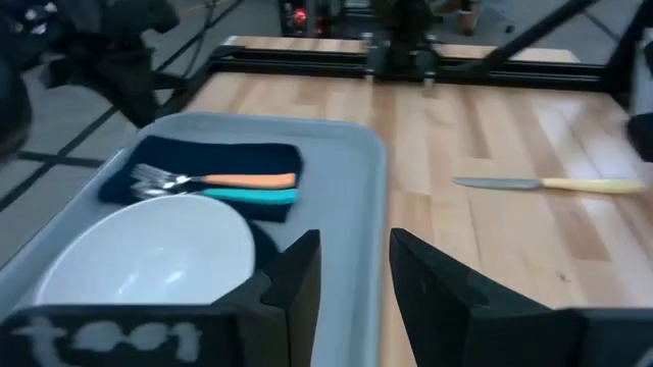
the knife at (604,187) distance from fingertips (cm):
43.4
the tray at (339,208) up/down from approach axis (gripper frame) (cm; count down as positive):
10.2
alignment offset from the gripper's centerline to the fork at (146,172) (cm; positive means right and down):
(-24.4, 7.1)
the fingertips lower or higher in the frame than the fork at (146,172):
lower
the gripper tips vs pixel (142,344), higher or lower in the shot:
higher
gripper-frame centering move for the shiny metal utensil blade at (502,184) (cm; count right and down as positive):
(20.8, 8.3)
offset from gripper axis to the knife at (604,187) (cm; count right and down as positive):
(32.3, 8.0)
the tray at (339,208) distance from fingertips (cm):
28.1
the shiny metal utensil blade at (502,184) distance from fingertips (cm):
37.2
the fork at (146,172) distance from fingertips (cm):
39.4
